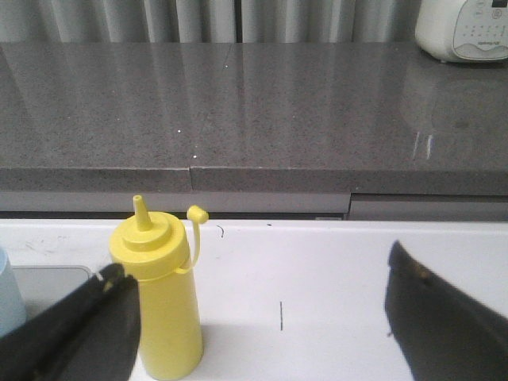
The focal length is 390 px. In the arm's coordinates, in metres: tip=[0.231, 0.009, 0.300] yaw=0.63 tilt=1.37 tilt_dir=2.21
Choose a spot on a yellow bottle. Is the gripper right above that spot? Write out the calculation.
Yellow bottle: at (148, 244)
Going straight down, the gripper lands: below the image
Error right in the image ~ -0.086 m
Error up in the image ~ 0.143 m
Image right, in the arm's axes = (cos(yaw), sin(yaw)) = (cos(0.63), sin(0.63)) = (0.808, 0.589)
Image up, in the arm's axes = (-sin(yaw), cos(yaw)) = (-0.589, 0.808)
Move = error right * image right + error up * image up = -0.086 * (0.808, 0.589) + 0.143 * (-0.589, 0.808) = (-0.154, 0.065) m
New position = tip + move = (0.231, 0.009) + (-0.154, 0.065) = (0.077, 0.074) m
Distance to move = sqrt((-0.154)**2 + 0.065**2) = 0.167 m
Lined up (within 0.02 m)? 0.167 >= 0.02, so no
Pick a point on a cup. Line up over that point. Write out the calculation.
Cup: at (13, 313)
Going straight down, the gripper lands: below the image
Error right in the image ~ -0.231 m
Error up in the image ~ 0.158 m
Image right, in the arm's axes = (cos(yaw), sin(yaw)) = (cos(0.63), sin(0.63)) = (0.808, 0.589)
Image up, in the arm's axes = (-sin(yaw), cos(yaw)) = (-0.589, 0.808)
Move = error right * image right + error up * image up = -0.231 * (0.808, 0.589) + 0.158 * (-0.589, 0.808) = (-0.280, -0.008) m
New position = tip + move = (0.231, 0.009) + (-0.280, -0.008) = (-0.049, 0.001) m
Distance to move = sqrt((-0.280)**2 + (-0.008)**2) = 0.280 m
Lined up before the move (within 0.02 m)? 0.280 >= 0.02, so no
